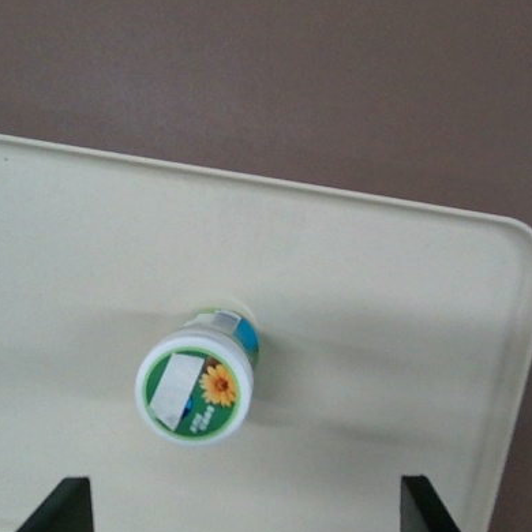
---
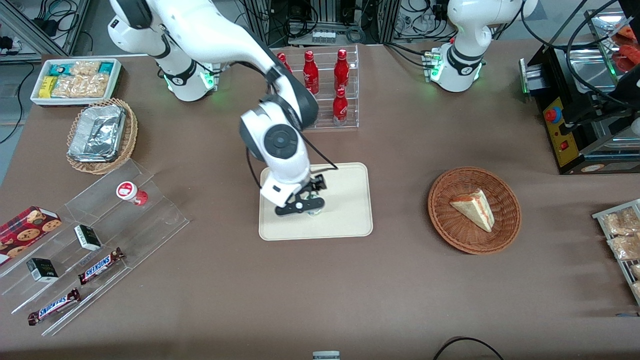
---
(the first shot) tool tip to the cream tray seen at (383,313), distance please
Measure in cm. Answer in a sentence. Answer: The gap between the jaw tips and the cream tray seen at (383,313) is about 18.5 centimeters.
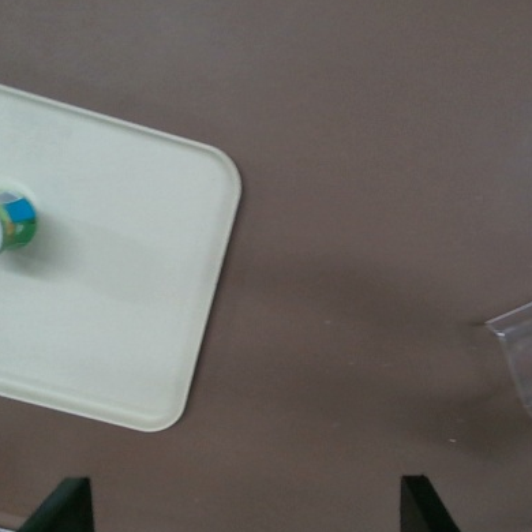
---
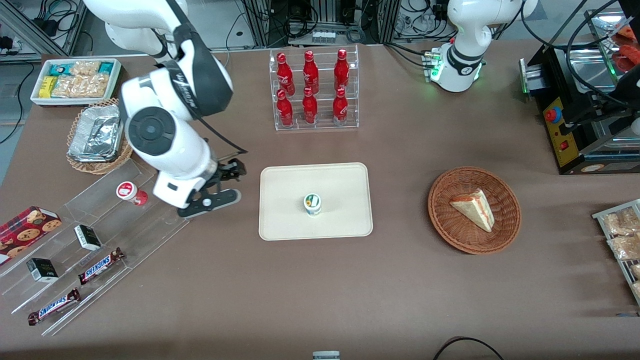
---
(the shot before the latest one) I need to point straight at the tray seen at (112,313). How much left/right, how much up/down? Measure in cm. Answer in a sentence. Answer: For the TCP to aim directly at the tray seen at (112,313), the required in-plane correction is 14.4 centimeters to the left and 0.0 centimeters up.
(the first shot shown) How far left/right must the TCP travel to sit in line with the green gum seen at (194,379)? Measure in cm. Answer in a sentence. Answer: The left/right displacement of the green gum seen at (194,379) relative to the tool tip is 3.1 centimeters to the left.
